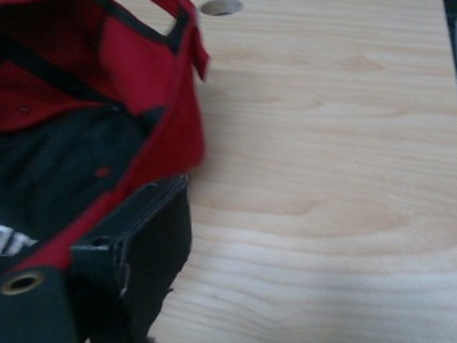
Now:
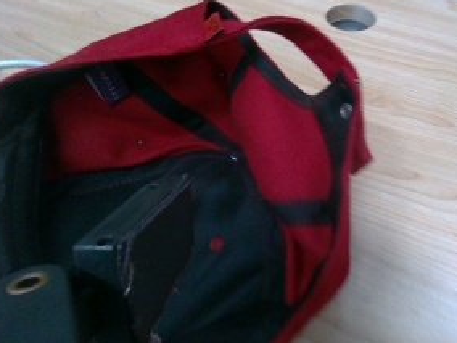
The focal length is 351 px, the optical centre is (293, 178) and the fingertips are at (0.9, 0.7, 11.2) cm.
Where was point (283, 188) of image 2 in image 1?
[146, 100]
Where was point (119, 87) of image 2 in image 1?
out of view
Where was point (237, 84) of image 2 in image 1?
[101, 36]
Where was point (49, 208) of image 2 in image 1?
out of view
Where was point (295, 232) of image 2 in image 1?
[157, 128]
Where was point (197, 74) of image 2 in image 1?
[66, 40]
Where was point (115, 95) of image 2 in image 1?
out of view
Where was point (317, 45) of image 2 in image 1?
out of view
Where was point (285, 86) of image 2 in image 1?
[141, 28]
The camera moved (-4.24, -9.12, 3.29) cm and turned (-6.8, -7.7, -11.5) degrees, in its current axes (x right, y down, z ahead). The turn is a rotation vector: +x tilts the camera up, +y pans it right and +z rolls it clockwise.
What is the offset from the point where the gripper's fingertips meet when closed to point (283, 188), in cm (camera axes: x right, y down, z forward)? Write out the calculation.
Match in image 1: (146, 100)
Lens distortion: small
With the camera's turn undone = (146, 100) rotated by (6.8, 7.7, 11.5) degrees = (216, 36)
Disparity in y = 36 - 188 = -152 px
Pixels from centre = 36 - 178 = -142 px
Depth = (focal length * move down - pixels from centre * move ahead) / disparity = (351 * (-9.12) - (-142) * 3.29) / (-152) = (-3201.12 - (-467.18)) / (-152) = -2733.94 / (-152) = 18.0 cm
Right of the camera = (x - centre x) * depth / focal length = (283 - 293) * 18.0 / 351 = -0.5 cm
Down from the camera = (y - centre y) * depth / focal length = (188 - 178) * 18.0 / 351 = 0.5 cm
Offset = (right, down, depth) - fingertips = (-0.5, 0.5, 18.0) - (0.9, 0.7, 11.2) = (-1.4, -0.2, 6.8) cm
Between the fingers? no
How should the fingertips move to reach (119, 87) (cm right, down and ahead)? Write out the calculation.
Match in image 1: out of view, so can't triangulate
Depth by eye ≈ 20.3 cm
Right of the camera = (x - centre x) * depth / focal length = (119 - 293) * 20.3 / 351 = -10.1 cm
Down from the camera = (y - centre y) * depth / focal length = (87 - 178) * 20.3 / 351 = -5.3 cm
Offset = (right, down, depth) - fingertips = (-10.1, -5.3, 20.3) - (0.9, 0.7, 11.2) = (-11.0, -6.0, 9.1) cm
Between the fingers? no
